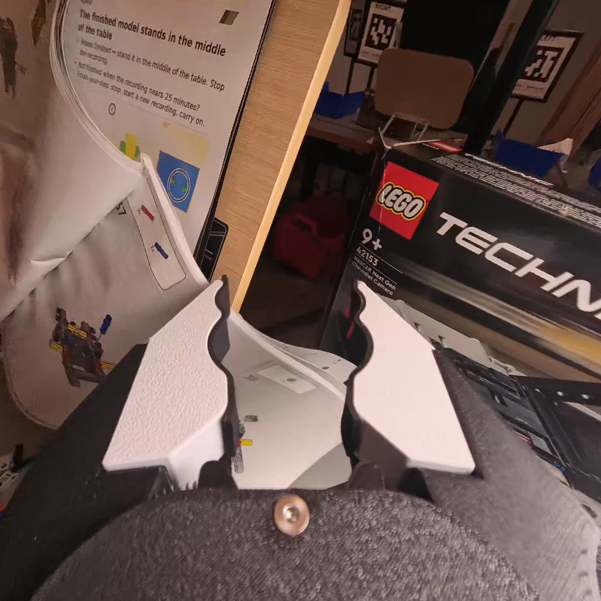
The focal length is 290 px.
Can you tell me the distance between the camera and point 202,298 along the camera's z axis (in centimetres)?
11.4

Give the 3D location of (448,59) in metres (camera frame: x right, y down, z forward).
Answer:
(0.494, -0.808, 1.025)

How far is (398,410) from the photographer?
72 mm

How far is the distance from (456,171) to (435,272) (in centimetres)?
6.2

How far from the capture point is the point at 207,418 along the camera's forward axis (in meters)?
0.07

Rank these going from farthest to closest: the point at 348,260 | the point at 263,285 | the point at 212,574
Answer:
the point at 263,285, the point at 348,260, the point at 212,574

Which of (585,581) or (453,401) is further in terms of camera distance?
(453,401)

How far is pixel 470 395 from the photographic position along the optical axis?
76mm

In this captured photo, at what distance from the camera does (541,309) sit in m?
0.17

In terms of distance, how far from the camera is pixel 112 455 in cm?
6.0

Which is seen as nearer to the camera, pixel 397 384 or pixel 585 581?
pixel 585 581

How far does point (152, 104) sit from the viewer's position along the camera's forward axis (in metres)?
0.16

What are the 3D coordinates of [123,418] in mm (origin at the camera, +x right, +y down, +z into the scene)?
(-42, 28, 67)

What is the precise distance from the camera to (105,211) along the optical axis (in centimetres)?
15.7

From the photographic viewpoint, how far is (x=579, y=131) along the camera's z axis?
5.444 ft

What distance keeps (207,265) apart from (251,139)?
0.07 metres

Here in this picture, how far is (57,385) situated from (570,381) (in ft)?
1.08

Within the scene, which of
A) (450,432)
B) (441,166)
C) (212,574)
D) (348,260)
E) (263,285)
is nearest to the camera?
(212,574)

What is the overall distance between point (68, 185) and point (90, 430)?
14.1cm

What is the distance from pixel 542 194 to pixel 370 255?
0.352 feet

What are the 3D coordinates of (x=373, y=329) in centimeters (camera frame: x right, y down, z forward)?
(2.4, 1.0, 10.0)

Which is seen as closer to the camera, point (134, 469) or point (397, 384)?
point (134, 469)

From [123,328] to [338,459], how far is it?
0.24m
